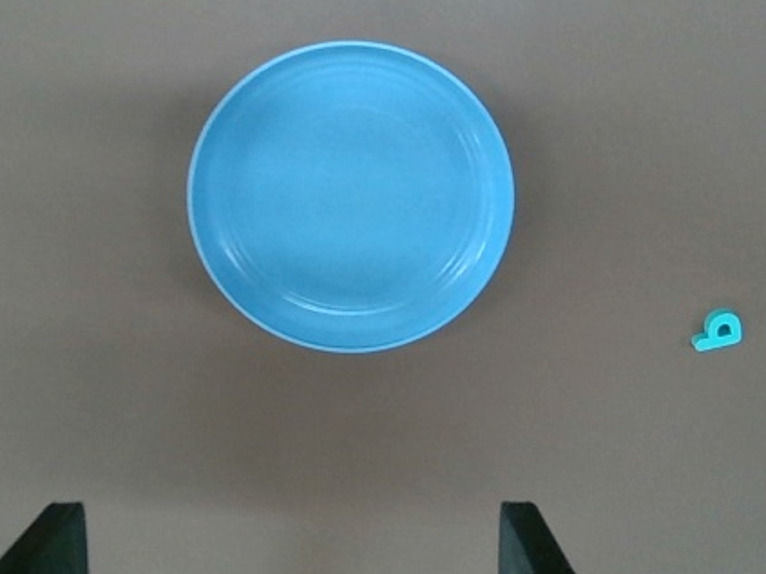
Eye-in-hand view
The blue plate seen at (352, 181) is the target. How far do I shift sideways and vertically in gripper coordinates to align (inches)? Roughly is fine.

right: 1, then up: 3

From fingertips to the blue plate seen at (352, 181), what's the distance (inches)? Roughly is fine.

12

